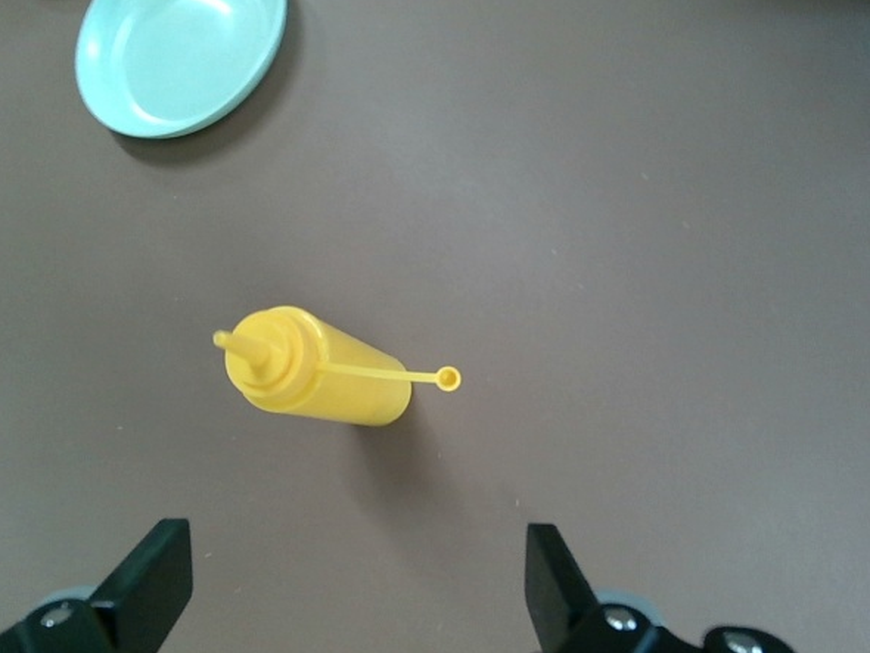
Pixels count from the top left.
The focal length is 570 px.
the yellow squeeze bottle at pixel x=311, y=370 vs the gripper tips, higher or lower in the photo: higher
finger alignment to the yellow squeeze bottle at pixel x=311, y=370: left: 1.0 inches, then up: 1.3 inches
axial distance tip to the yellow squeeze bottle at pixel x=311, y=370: 3.2 inches
